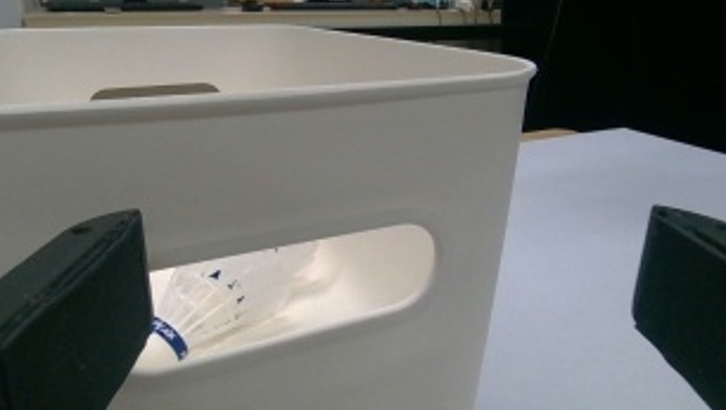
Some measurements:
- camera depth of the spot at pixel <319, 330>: 13.8 centimetres
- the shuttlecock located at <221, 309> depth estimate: 27.8 centimetres
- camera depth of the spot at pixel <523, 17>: 147.6 centimetres
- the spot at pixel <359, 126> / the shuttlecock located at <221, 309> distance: 19.0 centimetres
